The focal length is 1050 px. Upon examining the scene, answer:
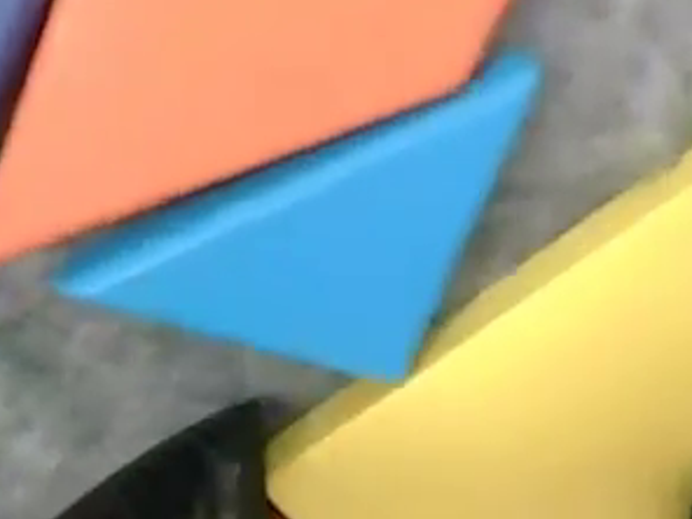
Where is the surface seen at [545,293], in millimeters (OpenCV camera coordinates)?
(20, 3, 104)

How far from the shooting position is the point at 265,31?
0.297 feet

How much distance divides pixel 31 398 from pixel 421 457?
4.2 cm

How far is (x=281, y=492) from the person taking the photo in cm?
11.0

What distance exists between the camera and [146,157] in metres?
0.094

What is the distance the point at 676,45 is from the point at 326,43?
3.6 centimetres

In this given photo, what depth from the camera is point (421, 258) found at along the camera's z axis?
0.329 feet

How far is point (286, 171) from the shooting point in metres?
0.098

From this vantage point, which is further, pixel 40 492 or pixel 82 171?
pixel 40 492

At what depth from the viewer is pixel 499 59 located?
0.099 m

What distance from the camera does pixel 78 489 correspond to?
0.383ft

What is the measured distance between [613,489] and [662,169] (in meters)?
0.035

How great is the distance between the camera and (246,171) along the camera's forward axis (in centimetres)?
10.0

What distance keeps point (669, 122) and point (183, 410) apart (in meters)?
0.059

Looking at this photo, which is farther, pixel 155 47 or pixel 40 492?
pixel 40 492

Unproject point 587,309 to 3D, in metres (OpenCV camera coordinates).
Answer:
(0.024, 0.005, 0.105)

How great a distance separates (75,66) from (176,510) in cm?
4.3

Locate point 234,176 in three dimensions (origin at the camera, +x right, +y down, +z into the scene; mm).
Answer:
(-11, -8, 100)

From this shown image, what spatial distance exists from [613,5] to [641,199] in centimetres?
1.9

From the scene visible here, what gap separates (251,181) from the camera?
0.099 m
